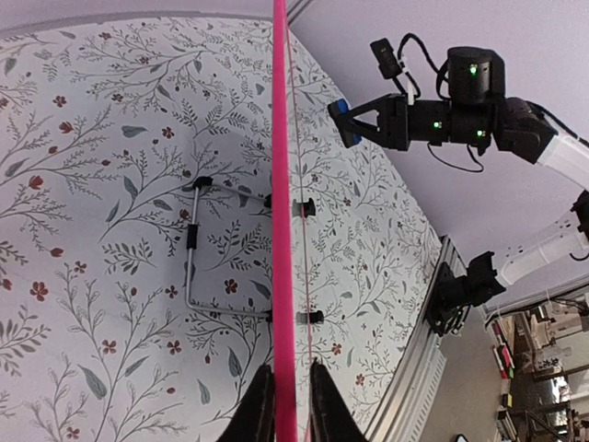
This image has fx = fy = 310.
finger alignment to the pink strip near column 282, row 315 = left by 0 centimetres, then up by 2 centimetres
